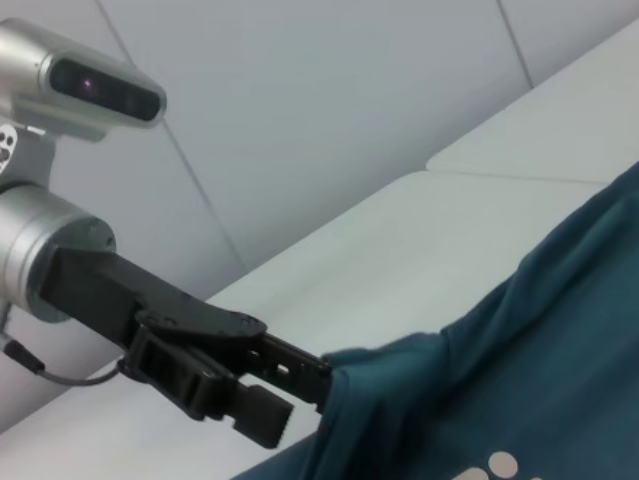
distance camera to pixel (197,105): 886mm
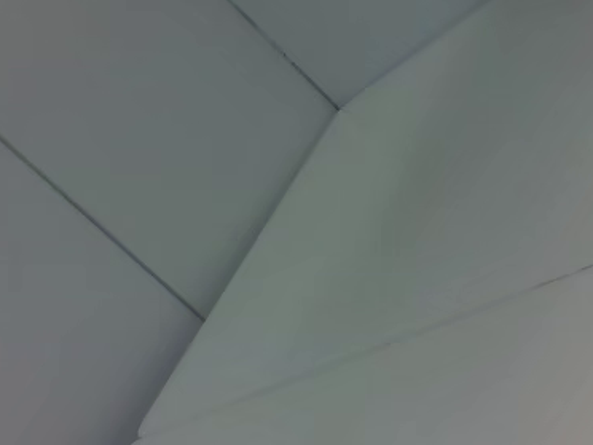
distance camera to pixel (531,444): 490mm
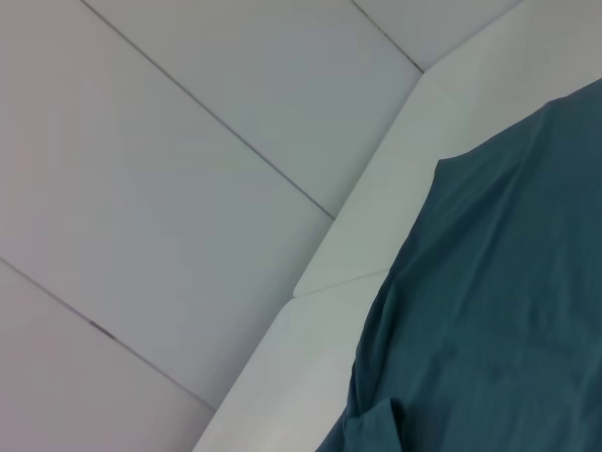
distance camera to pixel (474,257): 610mm
